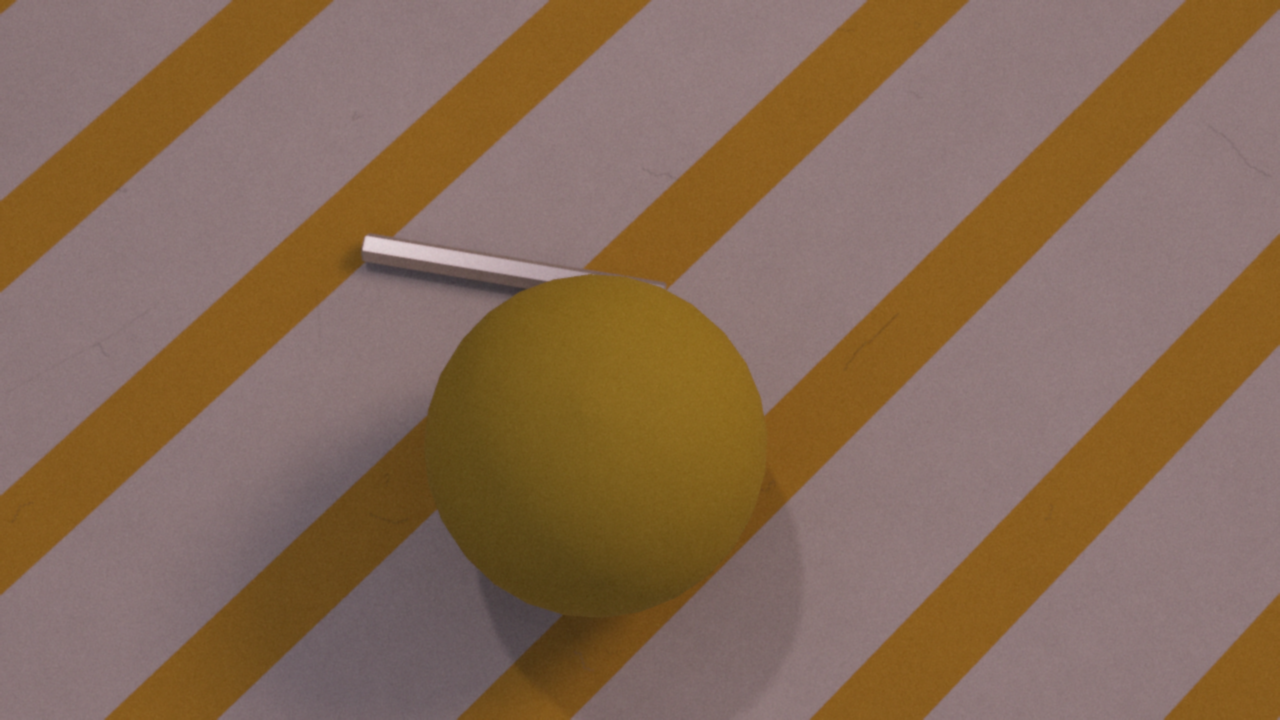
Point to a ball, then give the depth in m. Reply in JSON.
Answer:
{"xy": [595, 445], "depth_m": 0.219}

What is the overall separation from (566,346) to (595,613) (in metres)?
0.037

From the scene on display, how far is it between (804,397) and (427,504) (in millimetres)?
59

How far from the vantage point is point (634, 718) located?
10.08 inches

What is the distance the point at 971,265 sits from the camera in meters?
0.273

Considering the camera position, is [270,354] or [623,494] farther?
[270,354]

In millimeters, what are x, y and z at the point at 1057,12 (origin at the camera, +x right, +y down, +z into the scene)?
(66, -55, 283)

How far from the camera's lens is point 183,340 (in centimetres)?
27.0

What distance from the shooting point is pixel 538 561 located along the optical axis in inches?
8.86

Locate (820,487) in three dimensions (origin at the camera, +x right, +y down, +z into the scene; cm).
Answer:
(2.7, 1.9, 26.4)

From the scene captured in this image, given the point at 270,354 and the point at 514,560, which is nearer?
the point at 514,560

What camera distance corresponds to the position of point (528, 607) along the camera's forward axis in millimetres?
260

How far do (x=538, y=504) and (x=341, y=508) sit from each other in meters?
0.053

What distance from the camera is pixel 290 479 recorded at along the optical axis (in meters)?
0.265

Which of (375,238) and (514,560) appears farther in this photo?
(375,238)

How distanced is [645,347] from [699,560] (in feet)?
0.095

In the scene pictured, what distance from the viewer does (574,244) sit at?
0.274 metres

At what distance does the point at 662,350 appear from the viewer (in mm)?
225
